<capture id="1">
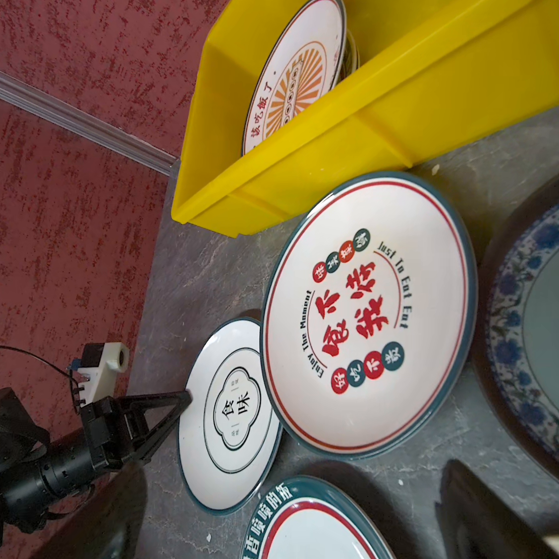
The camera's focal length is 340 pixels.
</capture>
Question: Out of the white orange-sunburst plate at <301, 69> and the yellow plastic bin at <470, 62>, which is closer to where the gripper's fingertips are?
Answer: The yellow plastic bin.

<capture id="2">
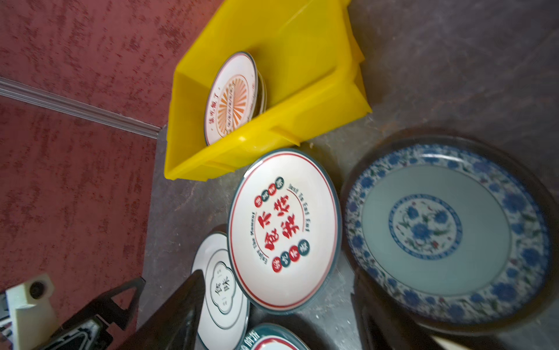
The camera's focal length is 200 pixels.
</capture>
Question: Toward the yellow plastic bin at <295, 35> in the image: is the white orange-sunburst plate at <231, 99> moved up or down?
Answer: Up.

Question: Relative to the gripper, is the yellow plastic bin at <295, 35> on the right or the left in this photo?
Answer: Right.

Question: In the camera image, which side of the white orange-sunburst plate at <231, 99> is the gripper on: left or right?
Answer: Right.

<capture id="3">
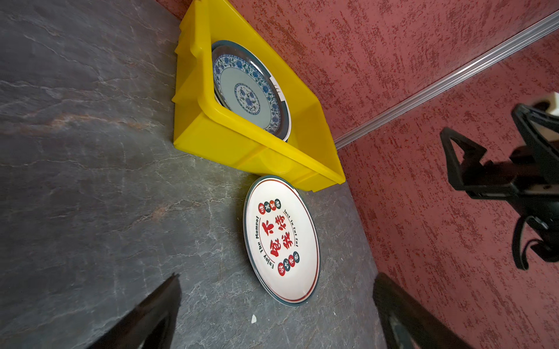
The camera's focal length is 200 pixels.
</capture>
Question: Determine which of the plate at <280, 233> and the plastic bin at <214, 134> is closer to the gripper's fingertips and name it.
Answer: The plastic bin.

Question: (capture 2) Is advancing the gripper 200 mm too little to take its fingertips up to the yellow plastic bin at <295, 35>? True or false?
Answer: True.

